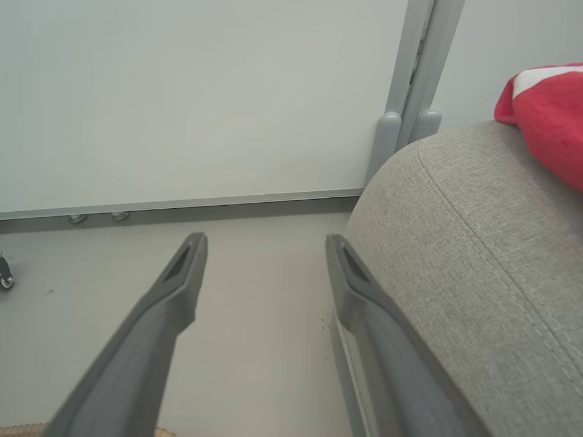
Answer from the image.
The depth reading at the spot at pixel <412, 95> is 18.7 inches.
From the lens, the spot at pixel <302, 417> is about 13.9 inches away.
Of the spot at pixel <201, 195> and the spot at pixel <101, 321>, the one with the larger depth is the spot at pixel <201, 195>.
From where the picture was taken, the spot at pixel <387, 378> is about 2.6 inches away.
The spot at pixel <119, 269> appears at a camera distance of 19.9 inches.
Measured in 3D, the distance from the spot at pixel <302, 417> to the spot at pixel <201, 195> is 15.2 inches.
